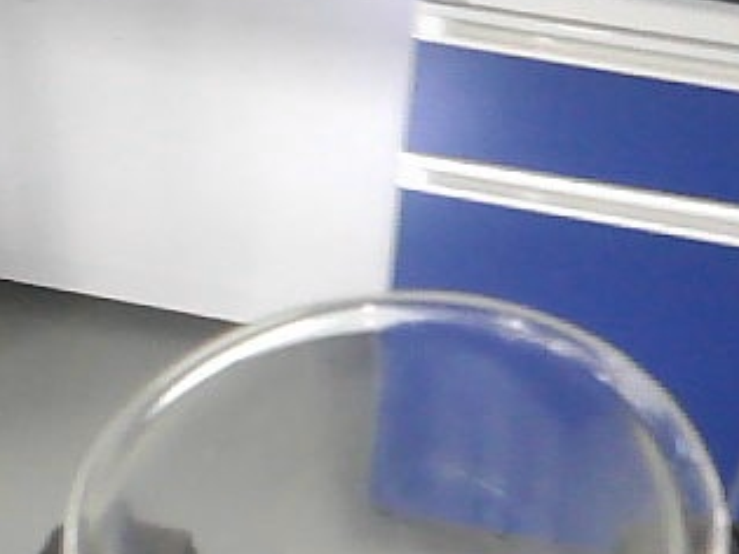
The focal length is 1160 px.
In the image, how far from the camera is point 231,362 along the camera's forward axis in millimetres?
117

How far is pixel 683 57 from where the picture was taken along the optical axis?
37.73 inches

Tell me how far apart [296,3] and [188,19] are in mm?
137

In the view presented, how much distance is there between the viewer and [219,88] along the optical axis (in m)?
1.464

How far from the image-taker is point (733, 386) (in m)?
1.132

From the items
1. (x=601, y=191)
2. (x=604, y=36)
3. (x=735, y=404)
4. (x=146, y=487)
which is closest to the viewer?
(x=146, y=487)

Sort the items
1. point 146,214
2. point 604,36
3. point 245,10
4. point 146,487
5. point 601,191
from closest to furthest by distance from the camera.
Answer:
point 146,487, point 604,36, point 601,191, point 245,10, point 146,214

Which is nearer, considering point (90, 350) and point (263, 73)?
point (263, 73)

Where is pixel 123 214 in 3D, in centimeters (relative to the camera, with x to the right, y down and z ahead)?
(-33.5, -8.4, 160.5)

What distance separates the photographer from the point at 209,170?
1.534 m

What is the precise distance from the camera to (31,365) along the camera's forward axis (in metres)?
1.601

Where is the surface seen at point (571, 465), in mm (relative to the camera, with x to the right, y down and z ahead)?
(21, 20, 121)

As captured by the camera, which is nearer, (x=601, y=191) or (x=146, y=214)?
(x=601, y=191)

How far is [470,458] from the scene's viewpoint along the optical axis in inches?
5.06

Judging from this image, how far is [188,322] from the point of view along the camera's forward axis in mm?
1703

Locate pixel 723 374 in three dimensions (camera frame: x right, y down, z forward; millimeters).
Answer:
(345, 95, 1126)

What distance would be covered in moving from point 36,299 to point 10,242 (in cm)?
9.5

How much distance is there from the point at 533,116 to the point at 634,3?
0.427ft

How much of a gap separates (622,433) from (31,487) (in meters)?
1.395

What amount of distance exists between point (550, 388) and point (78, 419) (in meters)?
1.470

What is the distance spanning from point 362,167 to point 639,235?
1.666ft

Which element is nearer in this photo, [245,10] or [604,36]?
[604,36]

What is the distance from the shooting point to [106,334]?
1667 millimetres
